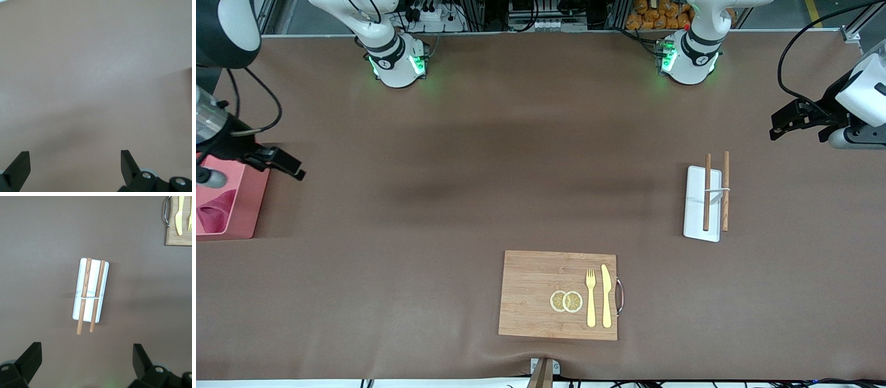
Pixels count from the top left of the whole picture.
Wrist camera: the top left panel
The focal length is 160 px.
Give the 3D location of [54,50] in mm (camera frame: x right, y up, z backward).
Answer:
(-142, 155, -525)

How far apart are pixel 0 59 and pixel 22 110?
0.194 meters

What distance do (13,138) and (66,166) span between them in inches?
8.55

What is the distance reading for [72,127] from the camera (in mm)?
540

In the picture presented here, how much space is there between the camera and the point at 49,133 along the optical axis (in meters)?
0.540

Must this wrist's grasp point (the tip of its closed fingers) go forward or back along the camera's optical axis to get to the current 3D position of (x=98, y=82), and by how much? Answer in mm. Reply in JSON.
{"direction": "forward", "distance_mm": 370}

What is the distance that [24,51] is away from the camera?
0.524 meters

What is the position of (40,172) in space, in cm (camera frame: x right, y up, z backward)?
(-20.3, -27.9, -54.7)

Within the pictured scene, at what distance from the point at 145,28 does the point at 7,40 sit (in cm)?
47.7

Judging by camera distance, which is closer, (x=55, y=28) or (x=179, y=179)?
(x=179, y=179)

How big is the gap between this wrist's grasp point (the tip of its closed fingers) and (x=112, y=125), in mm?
388

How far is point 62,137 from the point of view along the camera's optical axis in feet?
1.776

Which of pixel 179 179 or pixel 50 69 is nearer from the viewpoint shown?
pixel 179 179

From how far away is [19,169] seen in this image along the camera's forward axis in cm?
12.2

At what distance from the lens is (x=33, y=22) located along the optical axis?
51.9cm

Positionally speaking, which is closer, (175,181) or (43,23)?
(175,181)

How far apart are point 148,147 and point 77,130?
254mm

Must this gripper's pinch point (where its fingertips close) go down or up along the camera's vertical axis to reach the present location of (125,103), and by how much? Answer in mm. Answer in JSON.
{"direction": "up", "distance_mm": 35}

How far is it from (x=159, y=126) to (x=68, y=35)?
1.440ft

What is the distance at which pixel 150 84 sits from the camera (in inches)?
21.03

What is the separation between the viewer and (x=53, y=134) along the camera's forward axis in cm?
54.1

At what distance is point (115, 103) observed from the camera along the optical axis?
537mm

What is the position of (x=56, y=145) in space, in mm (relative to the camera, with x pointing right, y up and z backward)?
(-139, -175, -542)

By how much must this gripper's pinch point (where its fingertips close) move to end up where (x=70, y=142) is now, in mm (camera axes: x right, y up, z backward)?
(-69, -106, -380)

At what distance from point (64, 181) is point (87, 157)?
126 millimetres
